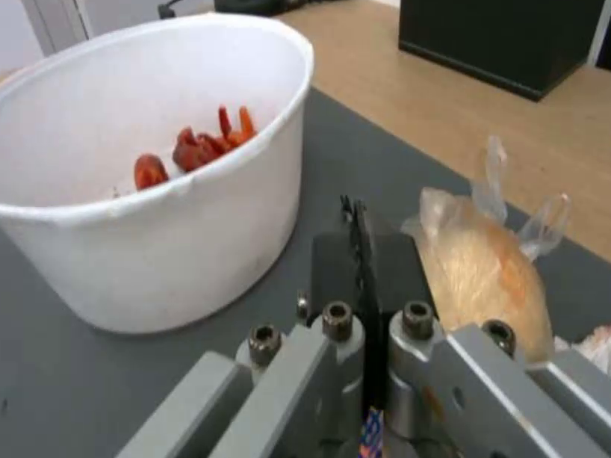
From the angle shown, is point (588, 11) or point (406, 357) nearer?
point (406, 357)

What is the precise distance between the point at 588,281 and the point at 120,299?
292 mm

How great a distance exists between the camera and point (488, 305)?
174mm

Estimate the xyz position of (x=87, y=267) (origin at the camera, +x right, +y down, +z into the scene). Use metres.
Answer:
(-0.114, 0.015, 0.195)

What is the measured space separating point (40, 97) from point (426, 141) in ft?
1.106

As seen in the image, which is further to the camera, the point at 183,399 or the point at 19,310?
the point at 19,310

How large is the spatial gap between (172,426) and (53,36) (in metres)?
0.989

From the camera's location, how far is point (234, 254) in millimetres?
229

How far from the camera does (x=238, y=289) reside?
0.250m

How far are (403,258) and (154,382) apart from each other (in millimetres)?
174

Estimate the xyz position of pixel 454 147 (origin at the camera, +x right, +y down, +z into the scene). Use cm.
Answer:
(14.6, -6.0, 35.0)

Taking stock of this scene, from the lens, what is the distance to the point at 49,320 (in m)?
0.266

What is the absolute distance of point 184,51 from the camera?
348 mm

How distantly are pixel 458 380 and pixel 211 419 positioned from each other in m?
0.049

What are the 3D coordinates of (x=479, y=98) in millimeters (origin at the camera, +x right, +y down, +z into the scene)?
(198, -111, 402)

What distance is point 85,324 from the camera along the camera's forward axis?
257mm

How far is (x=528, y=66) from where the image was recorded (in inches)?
14.92

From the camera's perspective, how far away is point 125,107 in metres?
0.343

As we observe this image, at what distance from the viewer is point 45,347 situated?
0.251 meters

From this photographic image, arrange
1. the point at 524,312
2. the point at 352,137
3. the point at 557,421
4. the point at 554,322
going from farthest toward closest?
the point at 352,137 > the point at 554,322 > the point at 524,312 > the point at 557,421

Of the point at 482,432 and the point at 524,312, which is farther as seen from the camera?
the point at 524,312

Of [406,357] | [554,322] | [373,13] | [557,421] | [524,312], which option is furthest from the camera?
[373,13]

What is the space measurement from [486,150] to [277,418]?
0.339 meters
